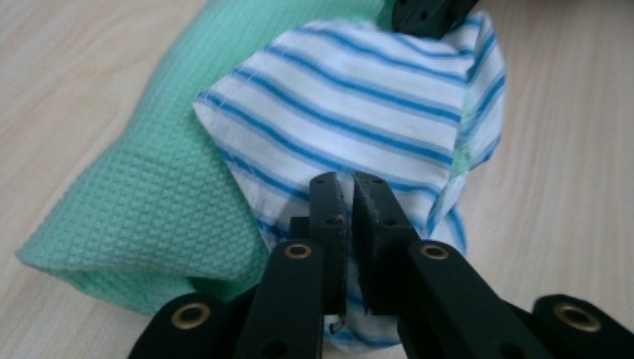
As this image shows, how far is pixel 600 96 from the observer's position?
17.0cm

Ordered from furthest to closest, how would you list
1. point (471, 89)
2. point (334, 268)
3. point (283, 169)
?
point (471, 89)
point (283, 169)
point (334, 268)

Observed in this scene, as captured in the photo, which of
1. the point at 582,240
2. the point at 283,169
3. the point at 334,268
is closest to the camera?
the point at 334,268

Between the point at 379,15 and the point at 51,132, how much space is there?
149 mm

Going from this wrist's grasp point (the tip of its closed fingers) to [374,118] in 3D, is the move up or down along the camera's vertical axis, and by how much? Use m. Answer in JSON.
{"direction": "up", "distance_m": 0.027}

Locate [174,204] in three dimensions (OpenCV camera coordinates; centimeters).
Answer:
(-3.8, 0.7, 8.6)

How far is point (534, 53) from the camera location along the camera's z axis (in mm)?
175

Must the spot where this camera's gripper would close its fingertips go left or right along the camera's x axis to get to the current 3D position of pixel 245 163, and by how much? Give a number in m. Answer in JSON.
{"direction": "left", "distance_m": 0.030}

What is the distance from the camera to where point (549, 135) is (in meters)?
0.157

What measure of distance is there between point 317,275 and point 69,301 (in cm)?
9.8

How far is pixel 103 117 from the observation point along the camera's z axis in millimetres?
132

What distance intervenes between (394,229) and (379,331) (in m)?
0.030

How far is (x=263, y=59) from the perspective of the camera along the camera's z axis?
9.9 cm

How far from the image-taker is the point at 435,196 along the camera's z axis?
9.7 centimetres

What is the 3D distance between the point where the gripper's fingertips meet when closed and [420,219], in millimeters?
29

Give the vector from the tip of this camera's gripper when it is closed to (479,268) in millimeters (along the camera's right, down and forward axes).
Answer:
(55, 28, 16)

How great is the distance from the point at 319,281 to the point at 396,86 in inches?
2.91

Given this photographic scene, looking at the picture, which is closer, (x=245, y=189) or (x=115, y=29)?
(x=245, y=189)

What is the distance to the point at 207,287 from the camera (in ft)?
0.292

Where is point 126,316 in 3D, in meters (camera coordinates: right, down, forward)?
(-0.064, 0.046, 0.108)

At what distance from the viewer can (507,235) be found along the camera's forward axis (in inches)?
5.35

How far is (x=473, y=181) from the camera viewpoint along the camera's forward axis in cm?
14.3

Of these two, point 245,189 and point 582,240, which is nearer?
point 245,189

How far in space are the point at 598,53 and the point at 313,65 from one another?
0.181 m

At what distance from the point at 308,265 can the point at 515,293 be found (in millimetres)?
106

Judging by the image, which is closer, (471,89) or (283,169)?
(283,169)

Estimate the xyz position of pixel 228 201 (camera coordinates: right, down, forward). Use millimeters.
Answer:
(-25, 6, 91)
